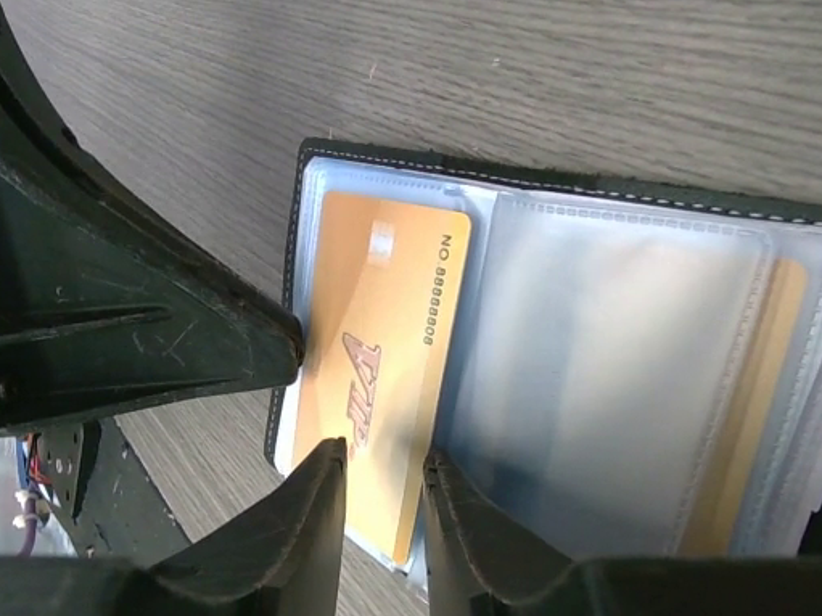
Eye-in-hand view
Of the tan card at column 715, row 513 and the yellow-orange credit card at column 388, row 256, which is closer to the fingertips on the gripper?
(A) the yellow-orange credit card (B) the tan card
A
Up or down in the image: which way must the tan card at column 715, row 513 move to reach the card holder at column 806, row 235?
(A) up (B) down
A
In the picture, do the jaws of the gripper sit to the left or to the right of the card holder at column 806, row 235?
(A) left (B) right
A
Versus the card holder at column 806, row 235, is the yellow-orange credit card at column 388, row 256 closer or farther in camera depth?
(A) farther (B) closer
A
